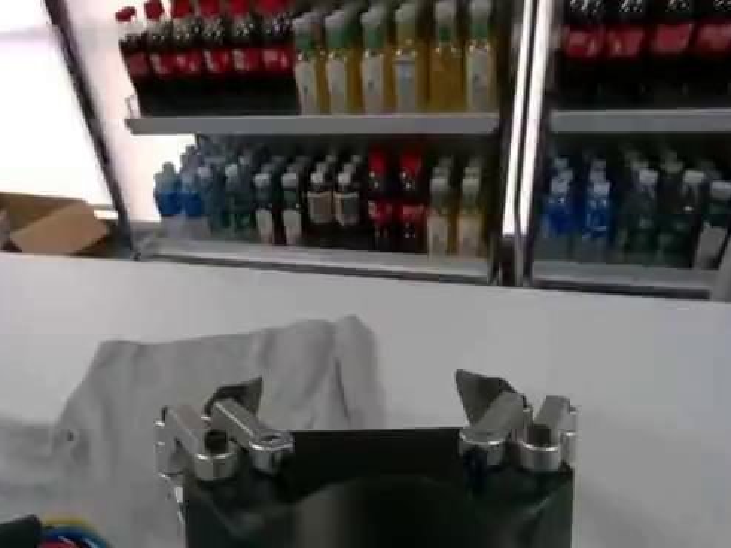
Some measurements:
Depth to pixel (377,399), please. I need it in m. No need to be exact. 0.27 metres
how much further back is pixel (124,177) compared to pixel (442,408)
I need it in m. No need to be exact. 1.76 metres
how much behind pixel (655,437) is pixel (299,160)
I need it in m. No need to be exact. 1.03 metres
